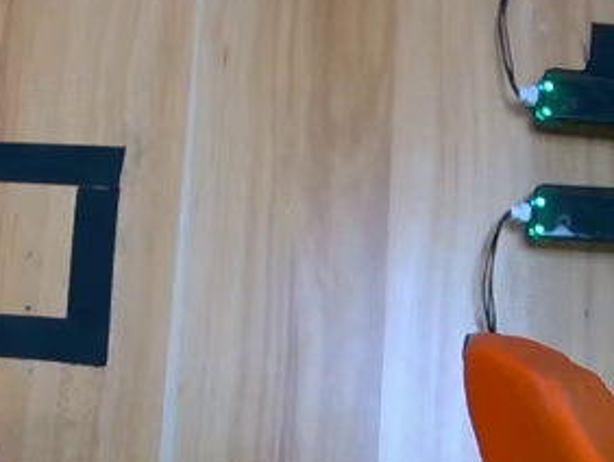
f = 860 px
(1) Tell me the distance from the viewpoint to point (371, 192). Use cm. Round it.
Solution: around 39 cm
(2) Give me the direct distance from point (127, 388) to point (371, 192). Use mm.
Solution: around 137 mm
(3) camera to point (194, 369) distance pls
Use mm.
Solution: around 366 mm
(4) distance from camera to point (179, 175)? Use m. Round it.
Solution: around 0.39 m
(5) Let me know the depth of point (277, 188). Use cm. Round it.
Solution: around 39 cm
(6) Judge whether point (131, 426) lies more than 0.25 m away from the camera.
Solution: yes
